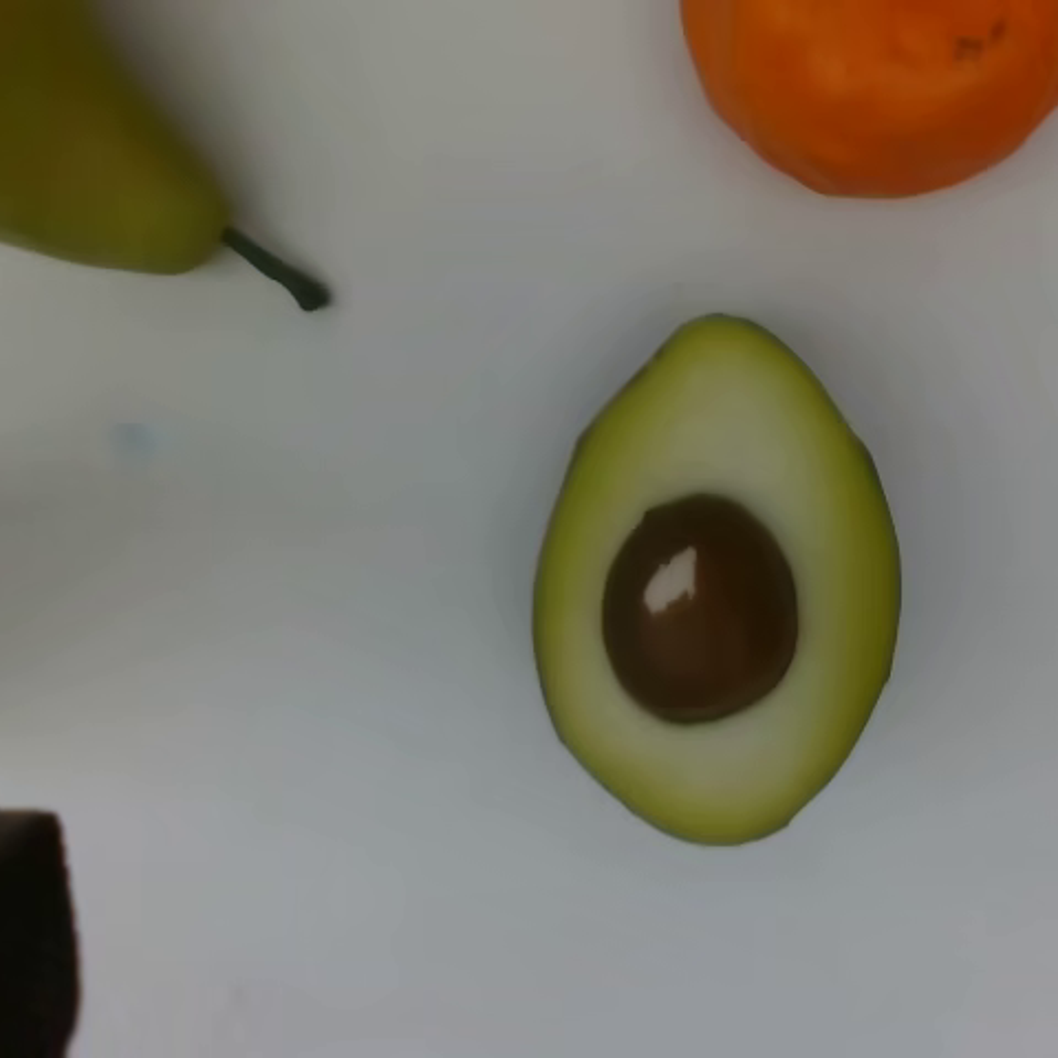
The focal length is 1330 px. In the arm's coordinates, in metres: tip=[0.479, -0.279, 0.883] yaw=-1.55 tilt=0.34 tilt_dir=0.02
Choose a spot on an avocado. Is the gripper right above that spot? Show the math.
Avocado: pixel (717, 578)
Where the gripper would land: (589, 668)
Error right in the picture ≈ 0.022 m
Error up in the picture ≈ 0.018 m
Picture right, in the arm's axes = (cos(yaw), sin(yaw)) = (cos(-1.55), sin(-1.55)) = (0.021, -1.000)
Picture up, in the arm's axes = (-sin(yaw), cos(yaw)) = (1.000, 0.021)
Move = error right × picture right + error up × picture up = 0.022 × (0.021, -1.000) + 0.018 × (1.000, 0.021) = (0.018, -0.022) m
Target = tip + move = (0.479, -0.279) + (0.018, -0.022) = (0.497, -0.301) m
Distance to move = √(0.018² + (-0.022)²) = 0.028 m
Lined up (within 0.02 m)? 0.028 ≥ 0.02, so no
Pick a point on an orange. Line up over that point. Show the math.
Orange: pixel (895, 78)
Where the gripper would land: (589, 668)
Error right in the picture ≈ 0.051 m
Error up in the picture ≈ 0.100 m
Picture right, in the arm's axes = (cos(yaw), sin(yaw)) = (cos(-1.55), sin(-1.55)) = (0.021, -1.000)
Picture up, in the arm's axes = (-sin(yaw), cos(yaw)) = (1.000, 0.021)
Move = error right × picture right + error up × picture up = 0.051 × (0.021, -1.000) + 0.100 × (1.000, 0.021) = (0.101, -0.049) m
Target = tip + move = (0.479, -0.279) + (0.101, -0.049) = (0.580, -0.328) m
Distance to move = √(0.101² + (-0.049)²) = 0.112 m
Lined up before the move (within 0.02 m)? 0.112 ≥ 0.02, so no
